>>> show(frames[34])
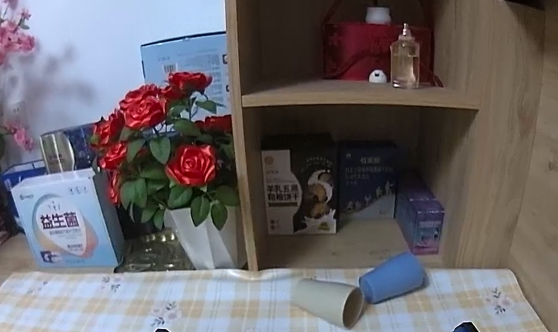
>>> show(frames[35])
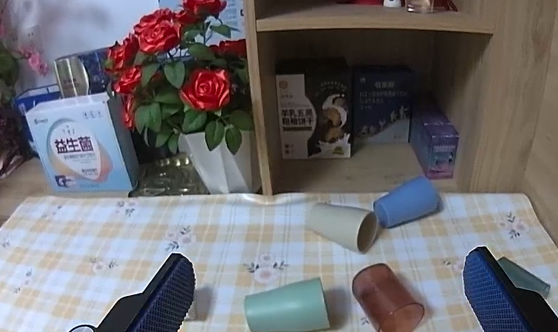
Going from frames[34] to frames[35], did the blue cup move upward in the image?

yes

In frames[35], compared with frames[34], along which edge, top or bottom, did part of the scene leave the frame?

top

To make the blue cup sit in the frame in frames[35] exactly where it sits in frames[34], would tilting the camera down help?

no

